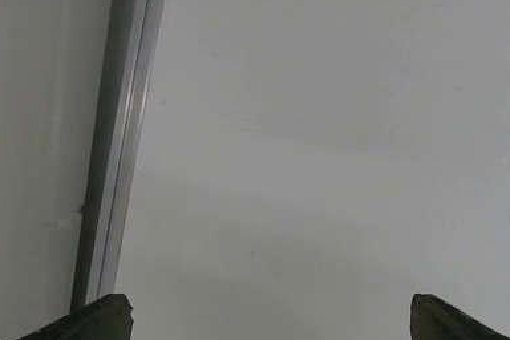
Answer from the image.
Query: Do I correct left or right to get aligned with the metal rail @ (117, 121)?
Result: To bring the tool in line with the metal rail @ (117, 121), nudge it left.
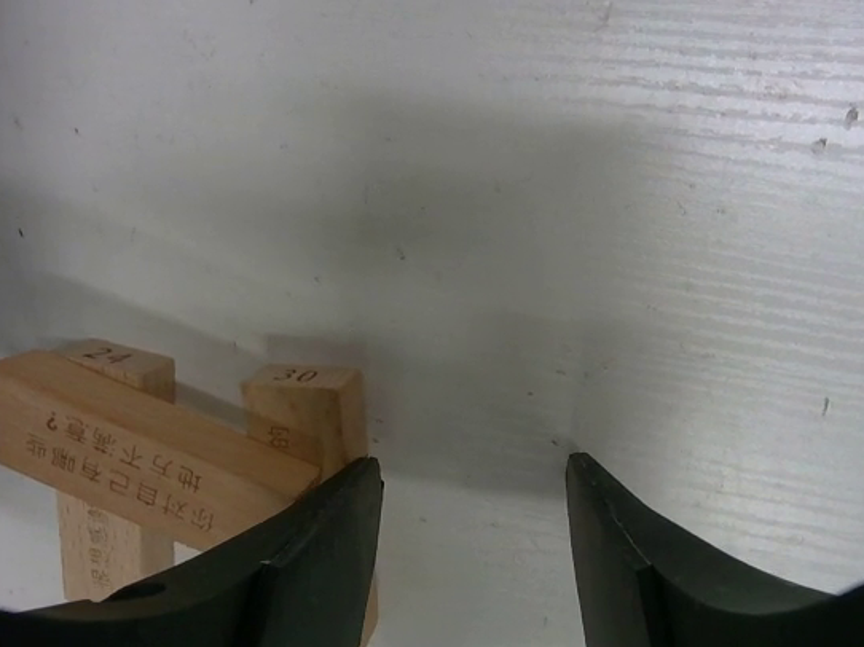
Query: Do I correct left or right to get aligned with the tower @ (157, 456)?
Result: To bring the tool in line with the tower @ (157, 456), nudge it left.
